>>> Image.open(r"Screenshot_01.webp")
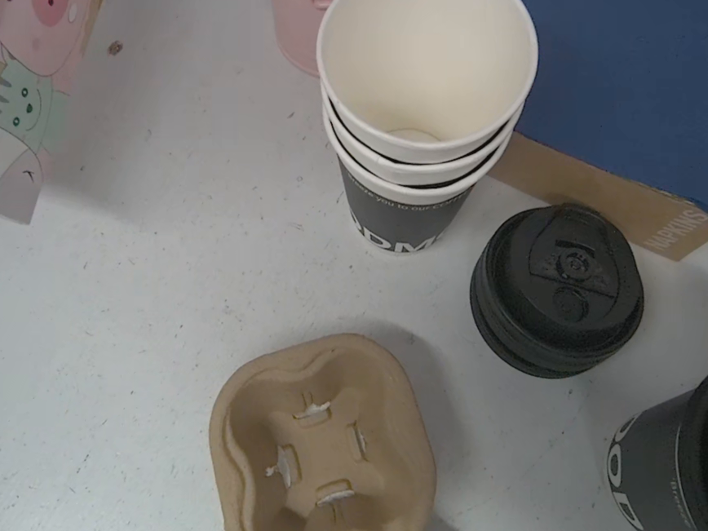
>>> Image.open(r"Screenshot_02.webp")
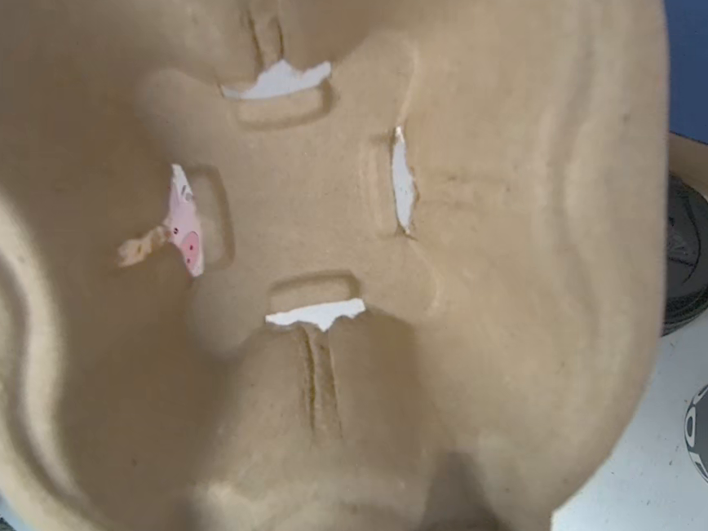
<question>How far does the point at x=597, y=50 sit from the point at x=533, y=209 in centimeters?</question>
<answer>2.1 cm</answer>
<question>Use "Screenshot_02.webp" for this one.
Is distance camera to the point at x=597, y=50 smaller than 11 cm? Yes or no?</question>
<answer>yes</answer>
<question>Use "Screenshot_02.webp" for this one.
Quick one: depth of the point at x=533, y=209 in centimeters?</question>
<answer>8.5 cm</answer>
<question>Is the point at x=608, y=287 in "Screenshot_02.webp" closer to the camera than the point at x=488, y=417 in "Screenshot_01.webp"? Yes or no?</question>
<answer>yes</answer>
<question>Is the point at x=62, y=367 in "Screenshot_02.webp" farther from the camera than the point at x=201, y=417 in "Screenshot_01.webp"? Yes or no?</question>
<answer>no</answer>
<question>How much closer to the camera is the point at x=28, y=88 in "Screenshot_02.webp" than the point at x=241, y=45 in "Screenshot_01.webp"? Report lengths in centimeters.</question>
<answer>32.2 cm</answer>
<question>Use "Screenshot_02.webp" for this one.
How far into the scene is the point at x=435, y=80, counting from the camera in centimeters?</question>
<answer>9.7 cm</answer>
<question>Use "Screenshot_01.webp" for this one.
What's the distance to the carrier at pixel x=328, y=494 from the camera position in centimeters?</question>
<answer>28.7 cm</answer>
